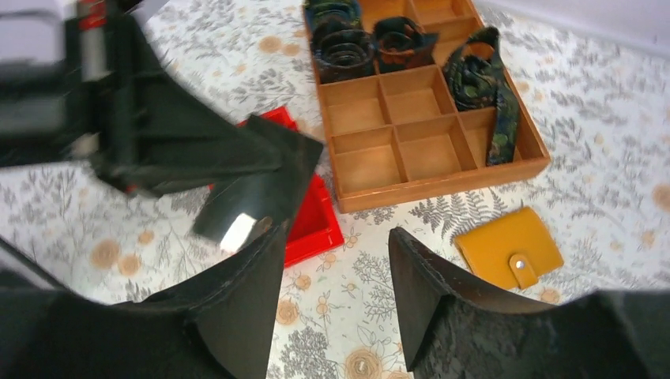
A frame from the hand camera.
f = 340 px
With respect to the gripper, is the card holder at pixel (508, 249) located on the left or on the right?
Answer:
Right, that's it.
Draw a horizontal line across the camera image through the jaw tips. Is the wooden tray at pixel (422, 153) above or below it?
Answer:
The wooden tray at pixel (422, 153) appears above the jaw tips in the camera image.
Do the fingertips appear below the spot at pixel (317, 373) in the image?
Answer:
No.
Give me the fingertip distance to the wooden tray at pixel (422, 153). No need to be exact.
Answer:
The fingertips are 0.35 meters from the wooden tray at pixel (422, 153).
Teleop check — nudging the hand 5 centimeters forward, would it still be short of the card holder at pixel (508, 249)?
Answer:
yes
